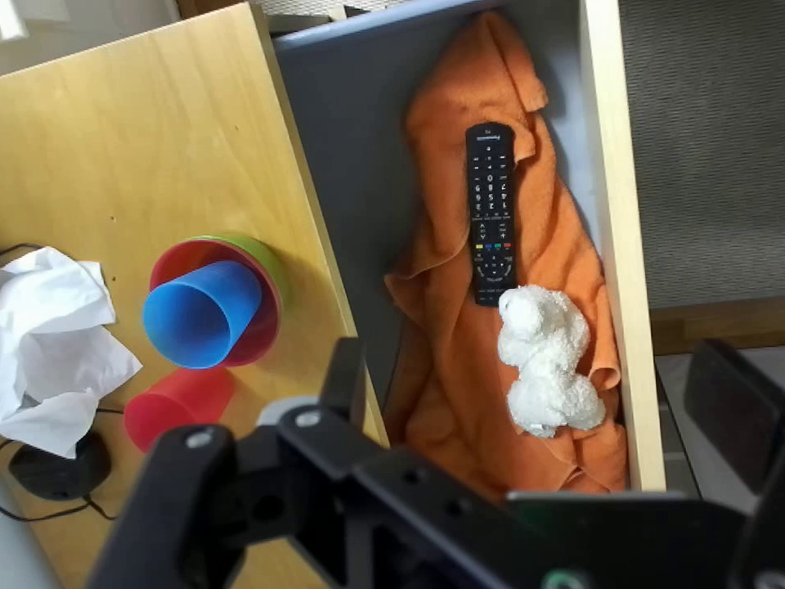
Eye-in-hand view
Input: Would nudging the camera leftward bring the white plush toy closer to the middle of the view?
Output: no
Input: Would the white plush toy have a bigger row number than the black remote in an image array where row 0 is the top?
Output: yes
